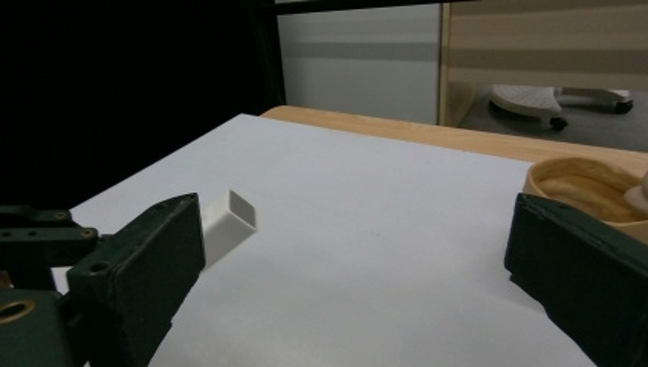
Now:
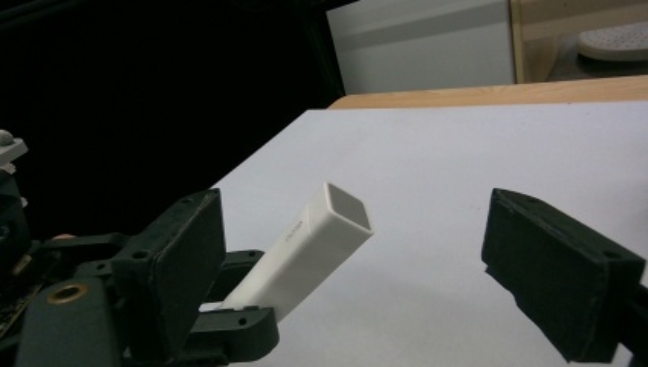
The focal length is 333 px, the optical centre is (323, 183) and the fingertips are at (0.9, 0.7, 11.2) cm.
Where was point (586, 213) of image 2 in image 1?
[455, 248]
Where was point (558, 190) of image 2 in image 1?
[439, 225]
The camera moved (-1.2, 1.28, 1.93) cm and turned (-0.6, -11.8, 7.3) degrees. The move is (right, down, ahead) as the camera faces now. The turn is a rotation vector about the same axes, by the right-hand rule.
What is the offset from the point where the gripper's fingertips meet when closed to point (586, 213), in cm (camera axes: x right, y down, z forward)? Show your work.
Match in image 1: (455, 248)
Lens distortion: small
With the camera's turn undone = (455, 248) rotated by (0.6, 11.8, -7.3) degrees = (550, 228)
Shift in x = 550 - 586 = -36 px
Pixels from centre = 550 - 323 = 227 px
Depth = (focal length * move right - pixels from centre * move ahead) / shift = (333 * (-1.2) - 227 * 1.93) / (-36) = (-399.6 - 438.11) / (-36) = -837.71 / (-36) = 23.3 cm
Right of the camera ≈ 18.6 cm
Down from the camera ≈ 2.1 cm
From the fingertips = (right, down, depth) - fingertips = (18.6, 2.1, 23.3) - (0.9, 0.7, 11.2) = (17.7, 1.4, 12.1) cm
Between the fingers? no
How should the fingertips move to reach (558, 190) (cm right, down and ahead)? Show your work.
Match in image 1: (439, 225)
Lens distortion: small
With the camera's turn undone = (439, 225) rotated by (0.6, 11.8, -7.3) degrees = (528, 204)
Shift in x = 528 - 558 = -30 px
Pixels from centre = 528 - 323 = 205 px
Depth = (focal length * move right - pixels from centre * move ahead) / shift = (333 * (-1.2) - 205 * 1.93) / (-30) = (-399.6 - 395.65) / (-30) = -795.25 / (-30) = 26.5 cm
Right of the camera ≈ 18.9 cm
Down from the camera ≈ 0.6 cm
From the fingertips = (right, down, depth) - fingertips = (18.9, 0.6, 26.5) - (0.9, 0.7, 11.2) = (18.0, -0.1, 15.3) cm
Between the fingers? no
